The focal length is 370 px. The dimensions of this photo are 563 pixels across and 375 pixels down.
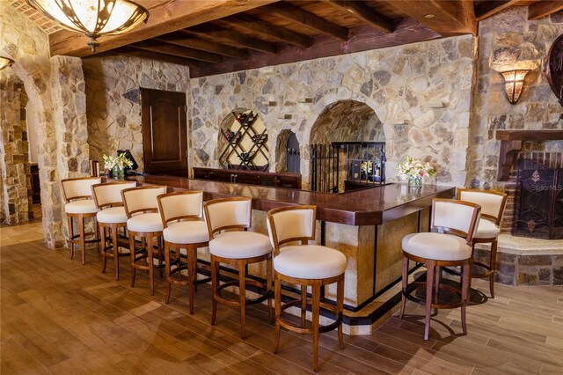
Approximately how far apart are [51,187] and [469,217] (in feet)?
15.9

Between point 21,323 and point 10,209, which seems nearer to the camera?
point 21,323

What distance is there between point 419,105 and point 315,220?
92.6 inches

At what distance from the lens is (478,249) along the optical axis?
3.84 metres

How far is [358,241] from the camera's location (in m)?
2.74

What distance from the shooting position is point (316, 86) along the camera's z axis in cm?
495

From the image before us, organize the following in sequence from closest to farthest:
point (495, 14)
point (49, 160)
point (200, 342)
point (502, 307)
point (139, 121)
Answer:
point (200, 342) < point (502, 307) < point (495, 14) < point (49, 160) < point (139, 121)

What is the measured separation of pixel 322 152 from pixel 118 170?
280 centimetres

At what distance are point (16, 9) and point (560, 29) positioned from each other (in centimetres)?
591

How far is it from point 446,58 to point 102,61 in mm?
4491

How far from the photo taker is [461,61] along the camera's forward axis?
3.81 m

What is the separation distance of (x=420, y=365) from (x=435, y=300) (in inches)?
26.2

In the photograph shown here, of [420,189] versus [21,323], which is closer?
[21,323]

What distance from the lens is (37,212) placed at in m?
7.33

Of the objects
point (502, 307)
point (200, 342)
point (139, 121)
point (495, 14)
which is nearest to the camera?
point (200, 342)

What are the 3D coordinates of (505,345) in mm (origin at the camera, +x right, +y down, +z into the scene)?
(1548, 1092, 2547)

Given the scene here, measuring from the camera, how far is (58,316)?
9.66ft

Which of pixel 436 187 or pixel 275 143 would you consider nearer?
pixel 436 187

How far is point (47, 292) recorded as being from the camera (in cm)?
341

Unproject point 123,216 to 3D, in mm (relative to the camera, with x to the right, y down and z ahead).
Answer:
(-1587, 296, 3703)

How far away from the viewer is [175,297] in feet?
10.8

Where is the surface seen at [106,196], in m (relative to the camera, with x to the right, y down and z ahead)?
(-1.88, 0.10, 3.96)

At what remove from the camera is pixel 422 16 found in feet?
10.2
